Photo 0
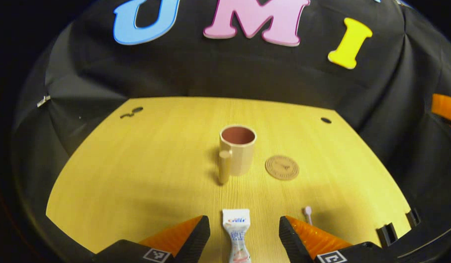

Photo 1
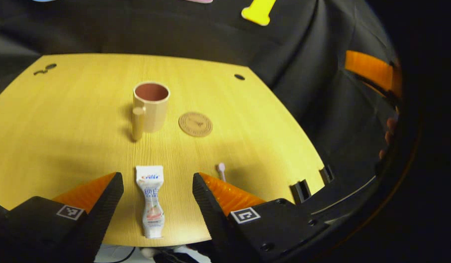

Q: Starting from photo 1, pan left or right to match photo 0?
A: left
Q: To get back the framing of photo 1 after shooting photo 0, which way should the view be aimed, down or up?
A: down
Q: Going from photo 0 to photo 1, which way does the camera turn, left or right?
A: right
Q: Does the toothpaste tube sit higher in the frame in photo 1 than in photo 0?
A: yes
